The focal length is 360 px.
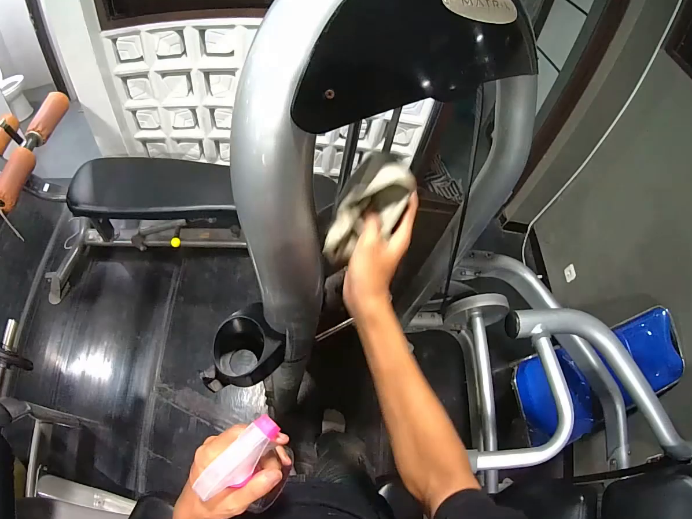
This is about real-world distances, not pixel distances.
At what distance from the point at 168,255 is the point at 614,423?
2048mm

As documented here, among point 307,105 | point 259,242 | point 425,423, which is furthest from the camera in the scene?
point 259,242

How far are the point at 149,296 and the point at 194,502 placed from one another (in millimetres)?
1488

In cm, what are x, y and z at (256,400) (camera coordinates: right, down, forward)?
(-36.9, 60.0, 139.0)

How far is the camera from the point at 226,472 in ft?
0.72

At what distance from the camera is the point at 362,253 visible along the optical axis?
0.37 metres

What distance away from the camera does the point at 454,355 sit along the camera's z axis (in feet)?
5.27

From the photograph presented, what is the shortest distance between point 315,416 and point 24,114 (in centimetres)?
317.7

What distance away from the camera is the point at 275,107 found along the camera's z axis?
11.77 inches

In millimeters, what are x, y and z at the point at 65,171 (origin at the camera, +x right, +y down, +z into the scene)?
(-1624, -534, 1555)

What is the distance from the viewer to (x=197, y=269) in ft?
5.28

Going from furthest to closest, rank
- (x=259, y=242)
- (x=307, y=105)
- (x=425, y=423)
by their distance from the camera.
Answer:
(x=259, y=242), (x=425, y=423), (x=307, y=105)

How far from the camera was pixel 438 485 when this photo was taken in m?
0.33

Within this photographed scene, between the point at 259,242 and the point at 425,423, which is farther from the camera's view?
the point at 259,242

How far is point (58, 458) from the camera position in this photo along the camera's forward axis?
3.061 feet

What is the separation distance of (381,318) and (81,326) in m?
1.66

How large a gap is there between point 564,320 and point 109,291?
6.003 ft

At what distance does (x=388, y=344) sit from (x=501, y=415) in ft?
3.95

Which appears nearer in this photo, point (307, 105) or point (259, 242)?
point (307, 105)

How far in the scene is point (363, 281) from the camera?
14.61 inches

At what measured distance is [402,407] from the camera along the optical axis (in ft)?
1.19

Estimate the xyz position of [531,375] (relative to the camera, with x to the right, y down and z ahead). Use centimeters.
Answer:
(67.5, 40.5, 110.3)
